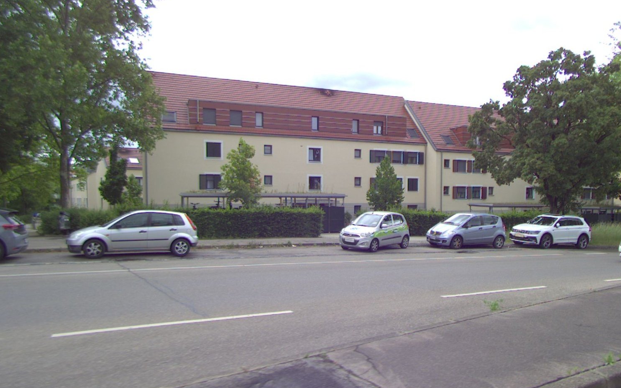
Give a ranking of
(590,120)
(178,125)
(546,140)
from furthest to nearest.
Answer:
(178,125)
(546,140)
(590,120)

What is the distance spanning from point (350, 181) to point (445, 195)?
35.4ft

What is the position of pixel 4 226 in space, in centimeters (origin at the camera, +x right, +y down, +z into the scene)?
(-835, 86, 1172)

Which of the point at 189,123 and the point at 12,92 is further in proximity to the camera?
the point at 189,123

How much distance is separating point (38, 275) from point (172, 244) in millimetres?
4719

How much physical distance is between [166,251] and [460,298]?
1011 centimetres

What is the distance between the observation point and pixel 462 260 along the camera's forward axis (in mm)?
12381

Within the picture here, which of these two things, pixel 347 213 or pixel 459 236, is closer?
pixel 459 236

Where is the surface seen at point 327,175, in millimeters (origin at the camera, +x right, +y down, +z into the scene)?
(1780, -1770, 41772)

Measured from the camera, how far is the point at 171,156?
37.0 m

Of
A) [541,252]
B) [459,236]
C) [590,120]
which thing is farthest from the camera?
[590,120]

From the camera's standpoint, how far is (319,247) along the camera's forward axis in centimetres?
1600

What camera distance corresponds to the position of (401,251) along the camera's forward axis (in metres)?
15.4

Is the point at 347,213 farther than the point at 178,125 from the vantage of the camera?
Yes

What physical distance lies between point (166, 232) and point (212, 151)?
25465 millimetres

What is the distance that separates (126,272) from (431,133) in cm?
4048

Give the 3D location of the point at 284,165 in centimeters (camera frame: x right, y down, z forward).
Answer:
(-249, -261, 4032)

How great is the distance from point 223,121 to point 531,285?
112 feet

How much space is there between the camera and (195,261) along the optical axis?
38.0ft

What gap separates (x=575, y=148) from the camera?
2326 centimetres

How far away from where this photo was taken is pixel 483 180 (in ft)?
151

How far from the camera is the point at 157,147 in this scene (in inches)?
1444

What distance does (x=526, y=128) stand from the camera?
955 inches
